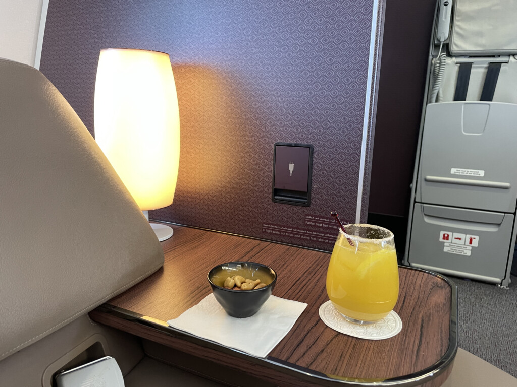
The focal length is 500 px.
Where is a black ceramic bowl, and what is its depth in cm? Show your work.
Pixel: (239, 297)
Edge pixels: (212, 288), (274, 286)
Size in pixels = √((274 - 212)² + (288 - 286)²) = 62 px
Physical size ≈ 7.4 cm
Depth = focal length × physical size / size in pixels = 500 × 7.4 / 62 = 59.7 cm
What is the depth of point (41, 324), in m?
0.548
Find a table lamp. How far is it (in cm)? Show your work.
Pixel: (140, 124)
Edge pixels: (124, 48), (160, 240)
Size in pixels = √((160 - 124)² + (240 - 48)²) = 195 px
Physical size ≈ 33.2 cm
Depth = focal length × physical size / size in pixels = 500 × 33.2 / 195 = 85.1 cm
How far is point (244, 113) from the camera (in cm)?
90.5
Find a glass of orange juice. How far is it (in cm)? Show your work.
Pixel: (364, 273)
Edge pixels: (363, 323), (365, 224)
Size in pixels = √((365 - 363)² + (323 - 224)²) = 99 px
Physical size ≈ 11.5 cm
Depth = focal length × physical size / size in pixels = 500 × 11.5 / 99 = 58.1 cm
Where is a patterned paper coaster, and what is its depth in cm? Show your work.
Pixel: (359, 329)
Edge pixels: (319, 316), (399, 330)
Size in pixels = √((399 - 319)² + (330 - 316)²) = 81 px
Physical size ≈ 9.7 cm
Depth = focal length × physical size / size in pixels = 500 × 9.7 / 81 = 59.9 cm
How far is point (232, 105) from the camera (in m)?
0.913
